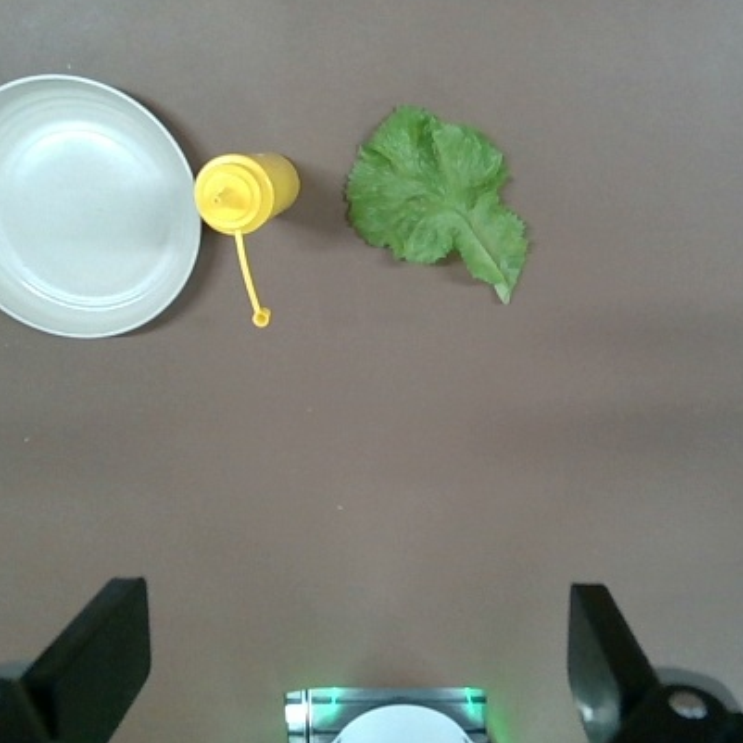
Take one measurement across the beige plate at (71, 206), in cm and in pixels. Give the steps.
True size ≈ 20.1 cm
Opposite edges: (44, 74), (91, 338)
Apparent size = √((91 − 44)² + (338 − 74)²) = 268 px
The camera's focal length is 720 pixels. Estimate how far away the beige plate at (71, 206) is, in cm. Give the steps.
Depth = focal length × true size ÷ apparent size = 720 × 20.1 ÷ 268 = 54.0 cm
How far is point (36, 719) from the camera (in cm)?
10.6
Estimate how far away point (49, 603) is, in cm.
66.1
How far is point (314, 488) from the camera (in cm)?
63.3
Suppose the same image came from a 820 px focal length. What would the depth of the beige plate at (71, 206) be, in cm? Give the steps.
Depth = focal length × true size ÷ apparent size = 820 × 20.1 ÷ 268 = 61.5 cm
